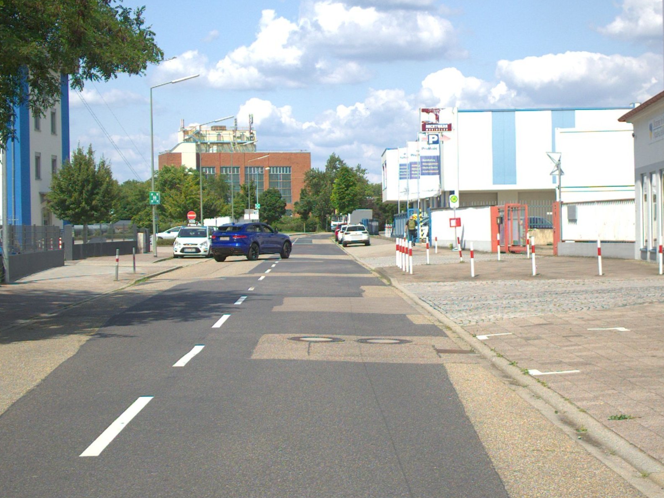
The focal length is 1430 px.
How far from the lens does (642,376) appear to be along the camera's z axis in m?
14.5

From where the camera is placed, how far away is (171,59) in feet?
75.3

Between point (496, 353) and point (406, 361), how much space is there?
1485 millimetres

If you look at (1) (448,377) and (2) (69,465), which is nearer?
(2) (69,465)

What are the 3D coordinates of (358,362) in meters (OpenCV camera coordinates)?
(0.31, 1.32, 16.68)

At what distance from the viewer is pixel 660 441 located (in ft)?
34.0

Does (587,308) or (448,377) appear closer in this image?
(448,377)

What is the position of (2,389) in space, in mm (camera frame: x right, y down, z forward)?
(-3271, 1388, 14186)

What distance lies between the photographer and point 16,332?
2323 centimetres

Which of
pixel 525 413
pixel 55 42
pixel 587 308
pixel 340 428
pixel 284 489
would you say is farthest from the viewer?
pixel 587 308

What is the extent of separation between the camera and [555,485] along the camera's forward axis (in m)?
8.65

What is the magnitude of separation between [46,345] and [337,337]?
161 inches

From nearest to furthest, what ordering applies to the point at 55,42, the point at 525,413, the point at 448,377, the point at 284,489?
1. the point at 284,489
2. the point at 525,413
3. the point at 448,377
4. the point at 55,42

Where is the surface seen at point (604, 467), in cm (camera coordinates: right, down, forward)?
(180, 144, 948)

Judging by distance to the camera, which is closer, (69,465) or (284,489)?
(284,489)

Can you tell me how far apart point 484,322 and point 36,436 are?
13544mm

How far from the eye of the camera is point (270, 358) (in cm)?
1725

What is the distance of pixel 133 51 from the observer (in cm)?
2195

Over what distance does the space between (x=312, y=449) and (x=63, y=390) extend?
470cm

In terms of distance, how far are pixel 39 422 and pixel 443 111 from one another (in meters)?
60.7

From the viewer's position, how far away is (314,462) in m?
9.31

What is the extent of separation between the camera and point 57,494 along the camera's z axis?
8.19 m

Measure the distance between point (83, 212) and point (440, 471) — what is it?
69238 millimetres
